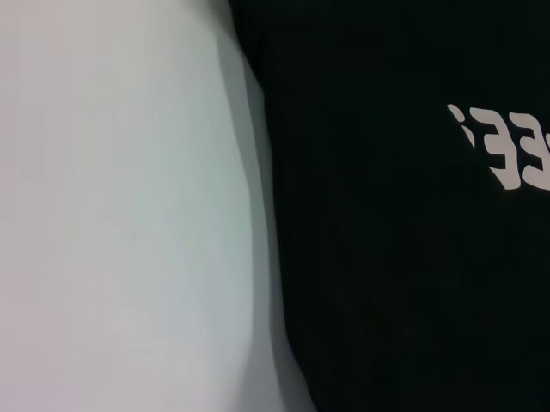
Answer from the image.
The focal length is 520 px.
Operator: Could you estimate how far the spot at pixel (x=198, y=221) is from the camera?
Robot: About 21 centimeters from the camera.
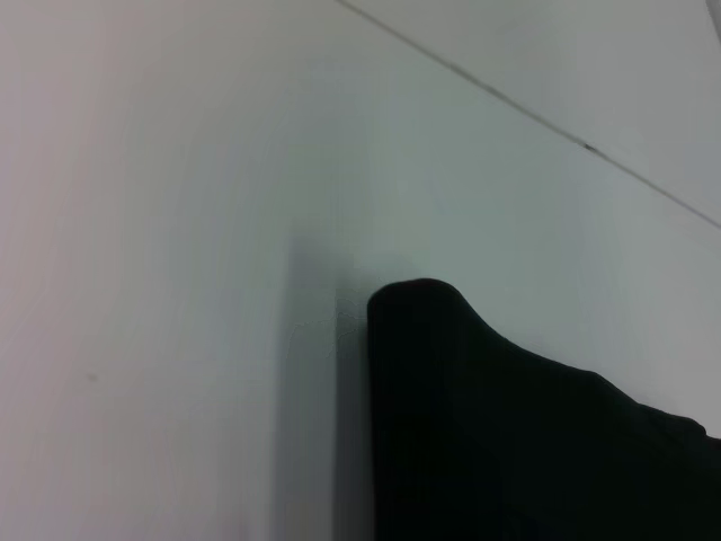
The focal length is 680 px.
Operator: Could you estimate how far the spot at pixel (x=345, y=83) is from the camera?
Robot: About 29 centimeters from the camera.
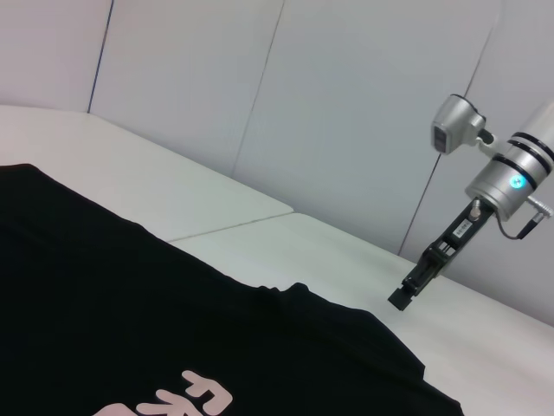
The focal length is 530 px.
Operator: Could you estimate how far the spot at pixel (x=212, y=59) is from the camera?
Robot: About 103 centimeters from the camera.
